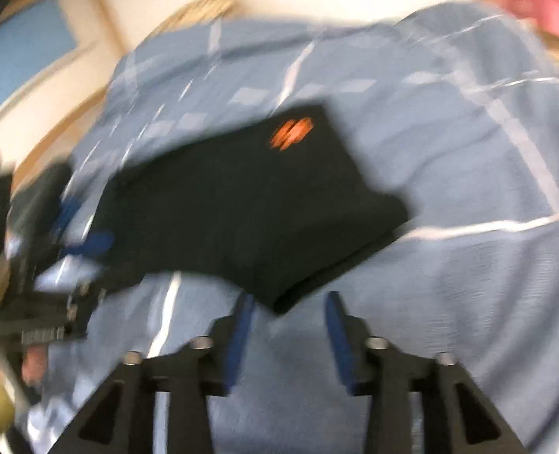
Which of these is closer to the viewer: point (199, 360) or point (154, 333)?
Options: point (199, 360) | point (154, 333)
point (199, 360)
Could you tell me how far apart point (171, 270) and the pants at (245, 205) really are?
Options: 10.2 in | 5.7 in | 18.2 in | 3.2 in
3.2 in
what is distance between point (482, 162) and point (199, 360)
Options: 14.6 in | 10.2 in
10.2 in
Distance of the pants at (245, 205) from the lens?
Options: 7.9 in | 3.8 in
7.9 in
